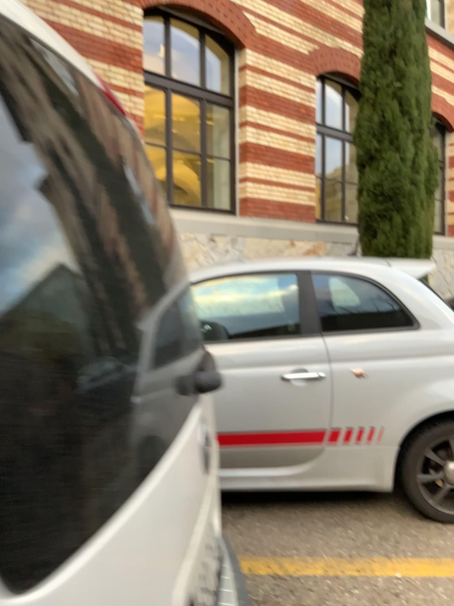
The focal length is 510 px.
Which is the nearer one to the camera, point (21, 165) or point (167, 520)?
point (21, 165)

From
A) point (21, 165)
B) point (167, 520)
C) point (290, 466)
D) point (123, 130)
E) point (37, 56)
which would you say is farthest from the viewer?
point (290, 466)

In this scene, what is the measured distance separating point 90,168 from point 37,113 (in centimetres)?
13

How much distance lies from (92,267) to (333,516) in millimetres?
2637

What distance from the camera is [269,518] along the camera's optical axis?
2768 mm

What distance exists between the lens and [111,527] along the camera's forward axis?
49 centimetres

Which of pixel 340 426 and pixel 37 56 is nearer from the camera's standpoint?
pixel 37 56

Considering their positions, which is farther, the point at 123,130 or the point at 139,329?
the point at 123,130

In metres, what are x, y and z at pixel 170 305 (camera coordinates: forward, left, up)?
(0.89, 0.10, -0.02)

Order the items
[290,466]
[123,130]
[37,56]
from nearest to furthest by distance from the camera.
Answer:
1. [37,56]
2. [123,130]
3. [290,466]

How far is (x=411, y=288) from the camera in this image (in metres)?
2.87

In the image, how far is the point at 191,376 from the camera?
3.10 feet

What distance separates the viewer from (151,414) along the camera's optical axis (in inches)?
29.1

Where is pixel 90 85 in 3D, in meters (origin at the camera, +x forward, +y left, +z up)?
(0.78, 0.21, 0.32)

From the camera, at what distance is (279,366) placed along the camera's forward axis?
275 cm

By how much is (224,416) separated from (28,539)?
7.84 ft

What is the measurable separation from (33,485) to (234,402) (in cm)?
233

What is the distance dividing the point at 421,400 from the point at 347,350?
1.51ft

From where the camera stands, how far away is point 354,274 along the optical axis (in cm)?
292

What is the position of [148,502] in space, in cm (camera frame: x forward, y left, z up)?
(64, 10, -26)

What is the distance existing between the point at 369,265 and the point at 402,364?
2.07 feet

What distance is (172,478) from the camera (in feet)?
2.53

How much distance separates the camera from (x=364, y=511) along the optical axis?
111 inches
